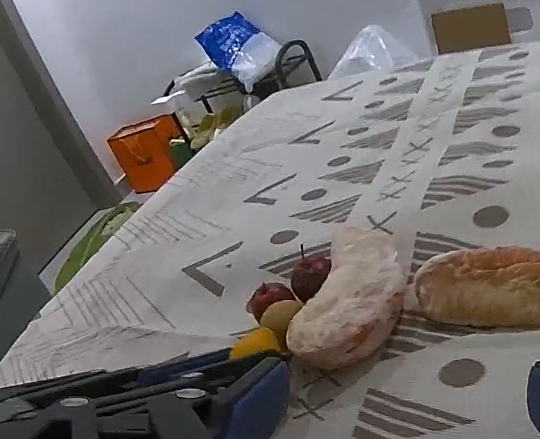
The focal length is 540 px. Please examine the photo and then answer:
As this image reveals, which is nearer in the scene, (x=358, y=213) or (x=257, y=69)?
(x=358, y=213)

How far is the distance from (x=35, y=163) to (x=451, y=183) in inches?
107.60

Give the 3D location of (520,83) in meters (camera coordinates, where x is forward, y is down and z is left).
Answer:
(0.365, -0.105, -0.184)

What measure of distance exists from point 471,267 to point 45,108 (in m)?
2.789

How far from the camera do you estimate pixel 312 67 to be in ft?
6.410

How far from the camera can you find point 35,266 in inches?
103.13

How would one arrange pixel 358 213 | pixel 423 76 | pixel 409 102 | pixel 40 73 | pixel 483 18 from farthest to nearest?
pixel 40 73, pixel 483 18, pixel 423 76, pixel 409 102, pixel 358 213

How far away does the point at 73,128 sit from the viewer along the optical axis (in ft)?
8.844

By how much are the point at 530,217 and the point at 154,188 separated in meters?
2.601

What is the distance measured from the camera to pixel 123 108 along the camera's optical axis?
268.4cm

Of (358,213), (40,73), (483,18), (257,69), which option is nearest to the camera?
(358,213)

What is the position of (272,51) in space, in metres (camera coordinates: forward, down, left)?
(1.934, -0.615, 0.011)

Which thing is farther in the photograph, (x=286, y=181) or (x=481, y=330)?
(x=286, y=181)

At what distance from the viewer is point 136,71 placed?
97.70 inches

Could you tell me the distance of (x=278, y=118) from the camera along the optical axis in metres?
0.545

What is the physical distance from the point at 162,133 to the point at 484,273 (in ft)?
7.725

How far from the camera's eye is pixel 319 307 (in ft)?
0.776

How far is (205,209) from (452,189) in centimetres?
21.6

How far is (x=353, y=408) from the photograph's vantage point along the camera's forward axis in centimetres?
21.4

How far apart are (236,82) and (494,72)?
5.578 feet

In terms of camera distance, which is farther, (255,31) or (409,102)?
(255,31)

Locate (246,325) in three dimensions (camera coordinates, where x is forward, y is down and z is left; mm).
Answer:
(296, 58, 14)

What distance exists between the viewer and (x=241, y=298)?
318mm
